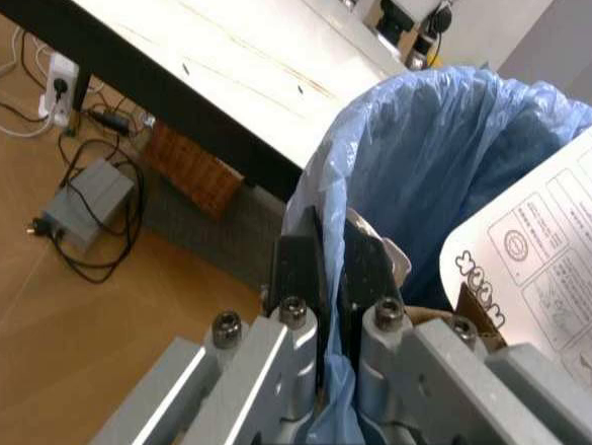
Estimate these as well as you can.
(1) What's the spatial distance between the point at (121, 68) and the point at (48, 106)?
A: 67.0 inches B: 40.9 inches
Solution: B
(2) how far between the point at (54, 378) and the point at (51, 388)
Solution: 0.7 inches.
(3) I need to know which is nearer the camera, the point at (128, 301) or the point at (51, 388).
A: the point at (51, 388) B: the point at (128, 301)
Solution: A
(4) Tell me how far into the scene the point at (230, 263) sits, measured from the camera.
A: 87.9 inches B: 46.1 inches
Solution: B
(5) What's the range from the camera to the point at (54, 378)?
A: 17.2 inches B: 10.2 inches C: 29.2 inches
Solution: C
(6) Distance, the point at (230, 263) to the point at (181, 230)?
A: 7.4 inches B: 3.7 inches
Solution: A
(7) Could you estimate how far the point at (121, 68) is from the camera?
A: 10.3 inches B: 17.7 inches C: 30.5 inches D: 6.0 inches
Solution: A
(8) Find the distance between the point at (181, 230) and the camera.
A: 43.1 inches B: 93.3 inches C: 63.4 inches
Solution: A
